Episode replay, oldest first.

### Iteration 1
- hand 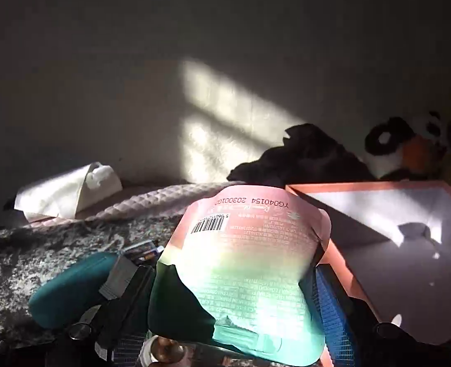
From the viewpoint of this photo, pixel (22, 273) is 39.7 cm away.
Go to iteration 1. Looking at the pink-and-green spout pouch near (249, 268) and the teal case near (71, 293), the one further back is the teal case.

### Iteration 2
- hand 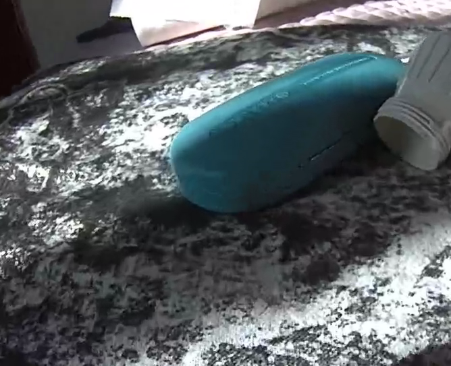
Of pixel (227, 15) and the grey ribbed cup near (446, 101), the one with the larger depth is pixel (227, 15).
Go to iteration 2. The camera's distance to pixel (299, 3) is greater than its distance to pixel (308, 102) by 23.9 cm.
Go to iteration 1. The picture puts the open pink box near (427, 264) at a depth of 43.7 cm.
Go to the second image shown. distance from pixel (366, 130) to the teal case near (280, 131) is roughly 5.0 cm
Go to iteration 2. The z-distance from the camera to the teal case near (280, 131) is 23.2 cm.
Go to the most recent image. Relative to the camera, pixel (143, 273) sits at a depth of 20.6 cm.
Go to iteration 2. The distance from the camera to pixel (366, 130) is 24.9 cm.
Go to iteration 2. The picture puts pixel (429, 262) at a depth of 18.6 cm.
